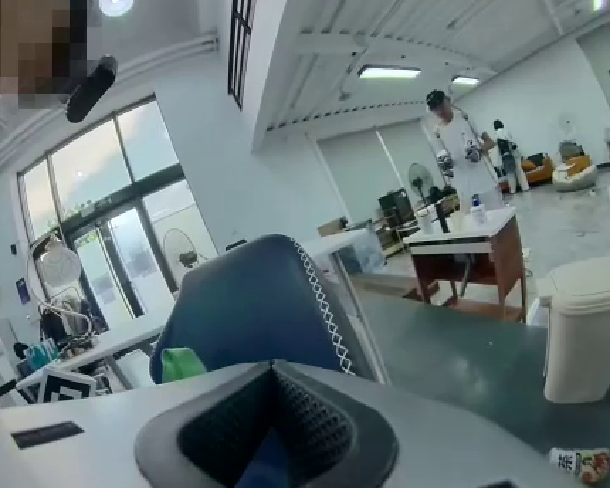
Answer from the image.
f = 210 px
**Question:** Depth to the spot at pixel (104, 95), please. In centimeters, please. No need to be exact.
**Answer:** 245 centimeters

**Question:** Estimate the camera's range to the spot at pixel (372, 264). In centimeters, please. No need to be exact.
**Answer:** 345 centimeters

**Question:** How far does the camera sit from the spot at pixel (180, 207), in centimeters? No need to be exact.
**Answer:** 333 centimeters

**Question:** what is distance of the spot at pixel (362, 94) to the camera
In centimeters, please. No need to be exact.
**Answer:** 359 centimeters

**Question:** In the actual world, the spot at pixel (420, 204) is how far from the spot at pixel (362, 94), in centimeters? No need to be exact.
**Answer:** 265 centimeters

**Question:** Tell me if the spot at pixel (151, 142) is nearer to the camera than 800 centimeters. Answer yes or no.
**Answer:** yes

